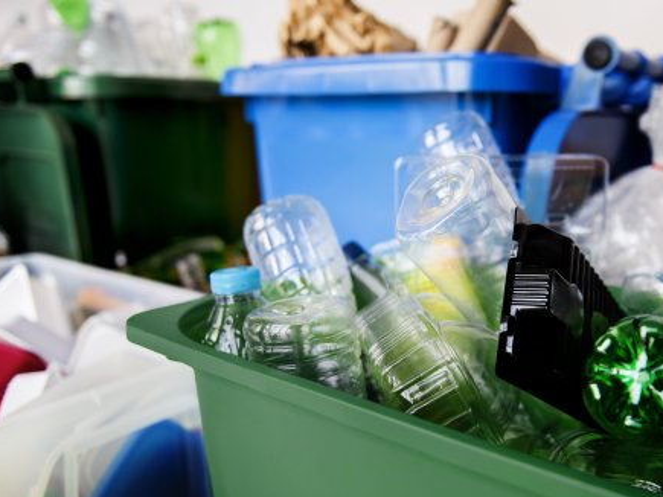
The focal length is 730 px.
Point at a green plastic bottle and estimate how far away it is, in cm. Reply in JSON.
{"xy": [646, 378], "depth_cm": 47.2}
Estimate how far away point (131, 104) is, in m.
1.23
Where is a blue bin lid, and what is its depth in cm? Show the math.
Pixel: (395, 75)
Edge pixels: (224, 78), (560, 69)
Span in pixels = √((560 − 224)² + (78 − 69)²) = 336 px
Physical span ≈ 40.4 cm
Distance = focal length × physical span / span in pixels = 730 × 40.4 / 336 = 87.8 cm
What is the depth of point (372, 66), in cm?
88.3
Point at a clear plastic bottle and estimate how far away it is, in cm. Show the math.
Pixel: (461, 234)
Edge pixels: (444, 159), (483, 323)
Span in pixels = √((483 − 444)² + (323 − 159)²) = 169 px
Physical span ≈ 14.9 cm
Distance = focal length × physical span / span in pixels = 730 × 14.9 / 169 = 64.4 cm
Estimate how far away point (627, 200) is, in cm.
94.2
